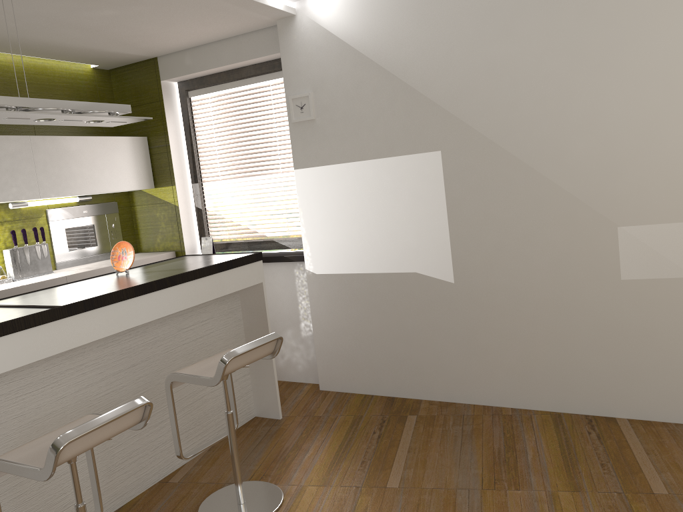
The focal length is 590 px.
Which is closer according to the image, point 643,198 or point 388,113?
point 643,198

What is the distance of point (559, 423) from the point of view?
11.3 ft

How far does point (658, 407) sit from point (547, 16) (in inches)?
89.4

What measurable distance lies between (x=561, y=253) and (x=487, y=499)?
1.47 meters

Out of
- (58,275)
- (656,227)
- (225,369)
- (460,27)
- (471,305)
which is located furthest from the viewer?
(58,275)

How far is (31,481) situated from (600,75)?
136 inches

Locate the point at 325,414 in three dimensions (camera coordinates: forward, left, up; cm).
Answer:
(396, 10, -106)

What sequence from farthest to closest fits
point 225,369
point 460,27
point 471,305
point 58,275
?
point 58,275, point 471,305, point 460,27, point 225,369

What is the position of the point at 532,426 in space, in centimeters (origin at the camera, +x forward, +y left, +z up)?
(345, -112, -100)

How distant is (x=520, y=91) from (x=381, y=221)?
1182 millimetres

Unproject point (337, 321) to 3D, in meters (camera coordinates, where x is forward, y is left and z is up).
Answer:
(4.25, 0.03, -0.47)

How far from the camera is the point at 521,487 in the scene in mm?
2831

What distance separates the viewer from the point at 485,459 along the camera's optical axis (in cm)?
314

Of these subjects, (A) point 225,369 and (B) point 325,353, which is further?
(B) point 325,353

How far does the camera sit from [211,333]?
12.1ft

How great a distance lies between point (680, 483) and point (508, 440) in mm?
861

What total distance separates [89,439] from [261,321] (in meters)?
1.96

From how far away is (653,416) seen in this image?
3351mm

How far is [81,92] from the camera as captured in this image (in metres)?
4.79

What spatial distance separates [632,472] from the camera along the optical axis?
285 centimetres

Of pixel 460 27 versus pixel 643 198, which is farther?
pixel 460 27

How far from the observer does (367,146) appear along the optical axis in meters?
3.91

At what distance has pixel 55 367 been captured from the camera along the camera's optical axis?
275cm
